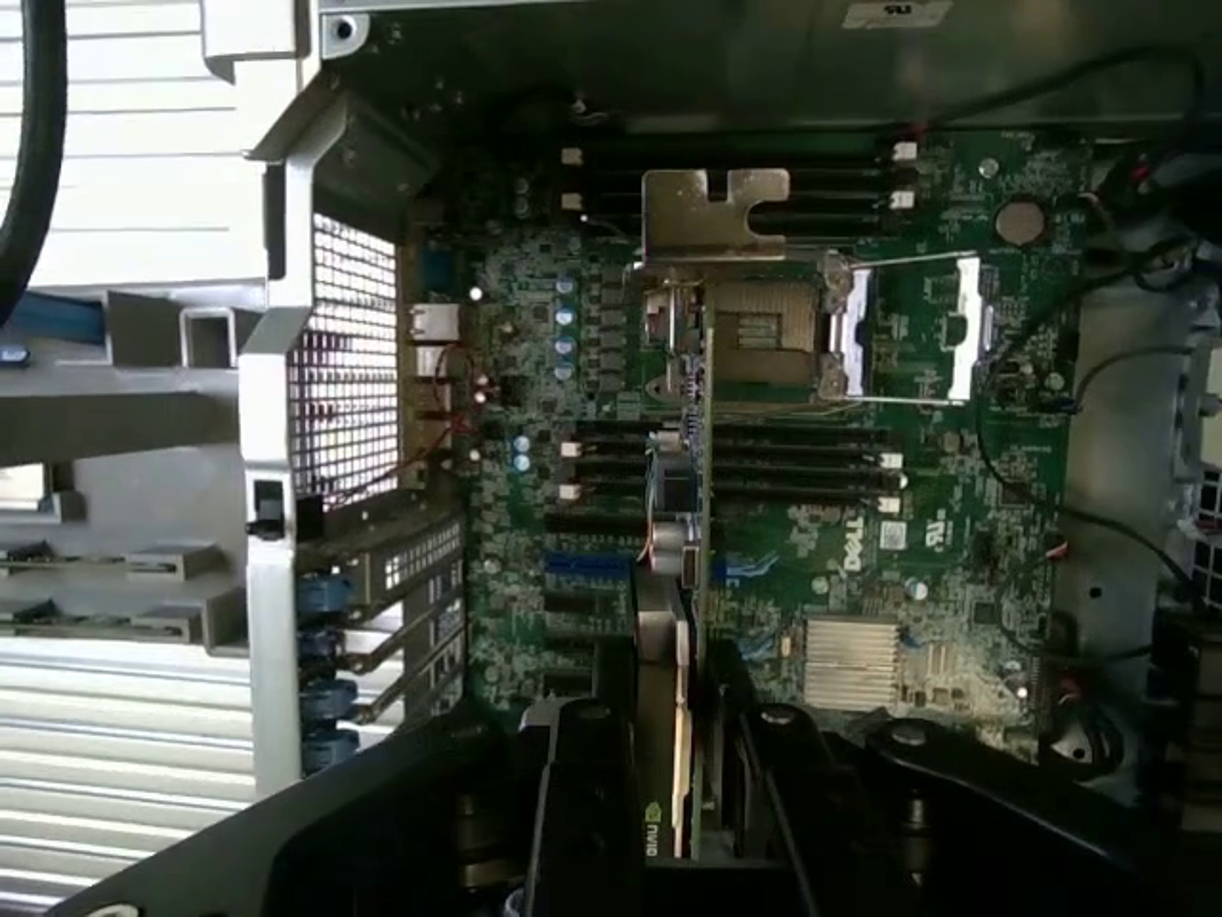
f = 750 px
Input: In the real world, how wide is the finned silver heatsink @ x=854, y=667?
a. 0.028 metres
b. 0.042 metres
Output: b. 0.042 metres
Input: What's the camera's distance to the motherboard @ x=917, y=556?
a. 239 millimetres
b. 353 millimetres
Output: b. 353 millimetres
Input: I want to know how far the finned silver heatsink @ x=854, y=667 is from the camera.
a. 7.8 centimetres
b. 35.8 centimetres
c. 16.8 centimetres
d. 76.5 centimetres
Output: b. 35.8 centimetres
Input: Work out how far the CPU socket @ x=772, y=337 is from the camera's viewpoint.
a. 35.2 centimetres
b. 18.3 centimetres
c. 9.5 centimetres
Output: a. 35.2 centimetres
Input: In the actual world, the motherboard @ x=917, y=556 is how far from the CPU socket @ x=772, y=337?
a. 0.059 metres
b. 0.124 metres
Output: b. 0.124 metres
